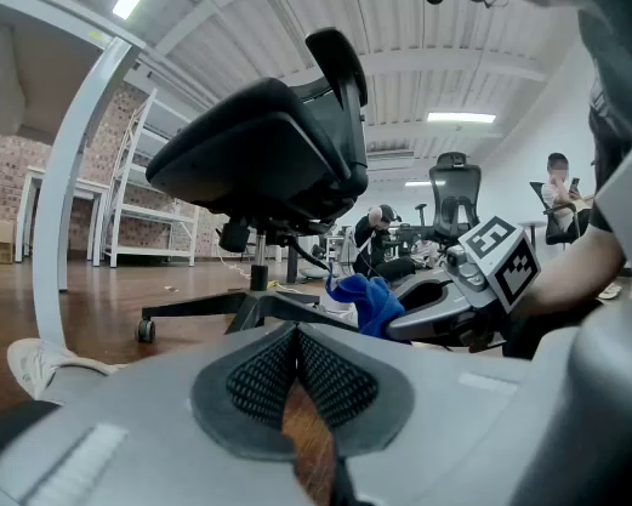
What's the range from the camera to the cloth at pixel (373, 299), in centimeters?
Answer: Depth: 21.7 centimeters.
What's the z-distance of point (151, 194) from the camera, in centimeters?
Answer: Point (151, 194) sits about 180.1 centimeters away.
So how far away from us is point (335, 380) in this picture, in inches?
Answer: It's about 3.2 inches away.
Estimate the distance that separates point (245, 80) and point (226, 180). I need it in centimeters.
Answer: About 328.8 centimeters apart.
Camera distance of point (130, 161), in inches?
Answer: 44.1 inches.
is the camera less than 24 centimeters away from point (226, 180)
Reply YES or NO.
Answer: NO
